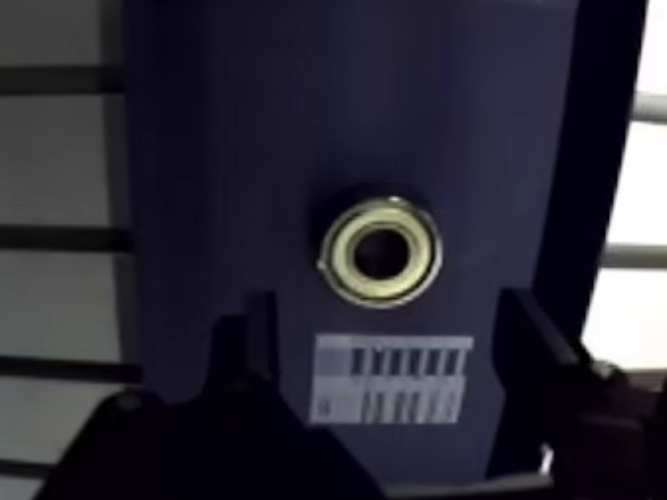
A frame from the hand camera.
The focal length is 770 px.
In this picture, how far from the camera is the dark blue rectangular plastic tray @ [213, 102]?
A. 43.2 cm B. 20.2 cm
B
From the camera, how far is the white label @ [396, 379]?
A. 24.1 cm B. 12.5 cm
A
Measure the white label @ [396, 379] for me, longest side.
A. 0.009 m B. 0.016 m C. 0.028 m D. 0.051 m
D
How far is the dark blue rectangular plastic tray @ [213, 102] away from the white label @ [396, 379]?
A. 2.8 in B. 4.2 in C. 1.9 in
B
